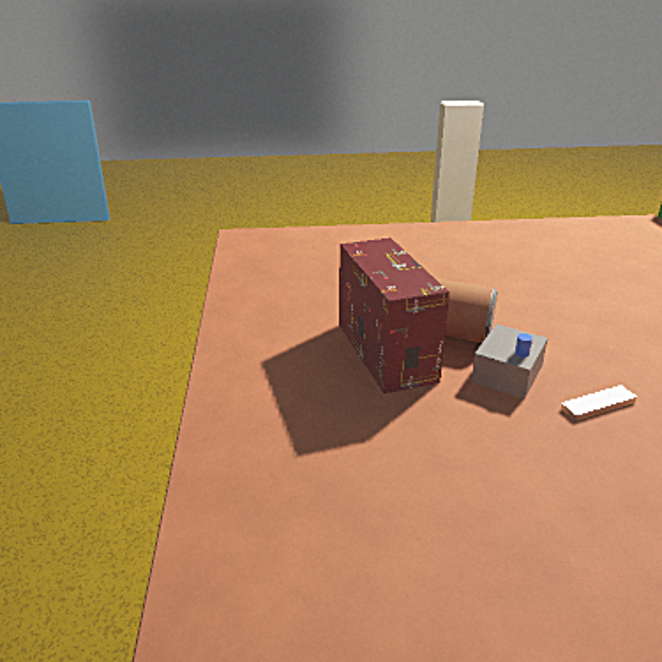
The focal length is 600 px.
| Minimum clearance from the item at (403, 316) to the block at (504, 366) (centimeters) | 3.8 centimetres |
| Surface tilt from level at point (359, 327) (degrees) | 90 degrees |
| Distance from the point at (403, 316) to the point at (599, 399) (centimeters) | 24.2 centimetres |
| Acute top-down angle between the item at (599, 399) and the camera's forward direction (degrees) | 67 degrees |
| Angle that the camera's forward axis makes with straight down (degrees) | 58 degrees |
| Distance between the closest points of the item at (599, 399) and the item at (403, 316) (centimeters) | 13.5 centimetres |
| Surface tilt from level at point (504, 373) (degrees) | 89 degrees |
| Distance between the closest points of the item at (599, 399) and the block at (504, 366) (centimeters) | 3.9 centimetres |
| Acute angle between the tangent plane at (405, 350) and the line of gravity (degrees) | 0 degrees |
